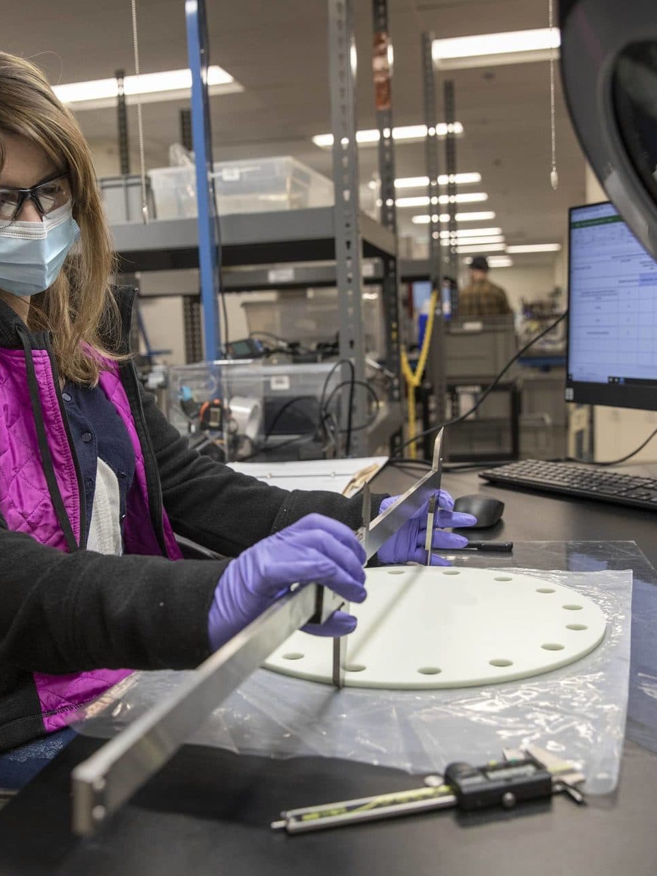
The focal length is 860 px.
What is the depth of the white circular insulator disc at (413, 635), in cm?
74.4
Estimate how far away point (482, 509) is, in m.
1.203
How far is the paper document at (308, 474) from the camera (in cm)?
155.9
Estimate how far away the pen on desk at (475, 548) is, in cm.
109.0
